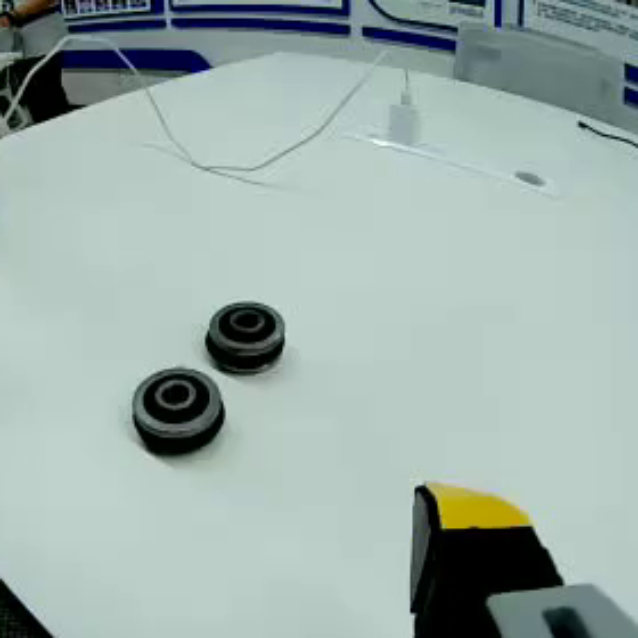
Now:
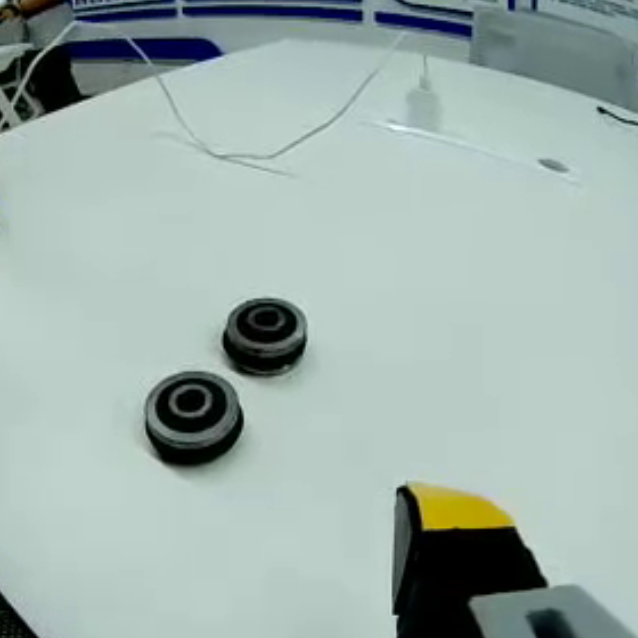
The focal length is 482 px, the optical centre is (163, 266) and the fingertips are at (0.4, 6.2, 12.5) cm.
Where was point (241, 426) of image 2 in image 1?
[223, 418]
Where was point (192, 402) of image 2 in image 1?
[177, 395]
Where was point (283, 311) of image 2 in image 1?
[263, 314]
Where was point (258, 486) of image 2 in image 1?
[244, 479]
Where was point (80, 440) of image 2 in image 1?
[69, 433]
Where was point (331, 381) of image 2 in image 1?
[312, 380]
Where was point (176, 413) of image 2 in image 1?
[162, 405]
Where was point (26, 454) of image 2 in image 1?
[19, 446]
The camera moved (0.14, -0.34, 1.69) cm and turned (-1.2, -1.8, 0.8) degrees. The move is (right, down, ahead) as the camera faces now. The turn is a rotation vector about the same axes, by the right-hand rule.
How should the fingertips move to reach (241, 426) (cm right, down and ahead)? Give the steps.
Same point in image 1: (223, 418)
Lens distortion: too large to triangulate
Depth ≈ 20.4 cm
Right of the camera ≈ 3.4 cm
Down from the camera ≈ 7.1 cm
Offset = (right, down, depth) − fingertips = (3.4, 7.1, 20.4) − (0.4, 6.2, 12.5) = (3.0, 0.9, 7.9) cm
If I closed now, would that point be between the fingertips? no
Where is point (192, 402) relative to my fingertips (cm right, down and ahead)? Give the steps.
Same point in image 1: (177, 395)
Lens distortion: small
Corrected for the turn = (177, 395) rotated by (1.2, 1.8, -0.8) degrees = (194, 384)
Shift in y = 384 − 402 = -18 px
Pixels from centre = 384 − 266 = 118 px
Depth = (focal length × move down − pixels from centre × move ahead) / shift = (482 × (-0.34) − 118 × 1.69) / (-18) = (-163.88 − 199.42) / (-18) = -363.3 / (-18) = 20.2 cm
Right of the camera = (x − centre x) × depth / focal length = (192 − 163) × 20.2 / 482 = 1.2 cm
Down from the camera = (y − centre y) × depth / focal length = (402 − 266) × 20.2 / 482 = 5.7 cm
Offset = (right, down, depth) − fingertips = (1.2, 5.7, 20.2) − (0.4, 6.2, 12.5) = (0.8, -0.5, 7.7) cm
If I closed now, would that point be between the fingertips? no
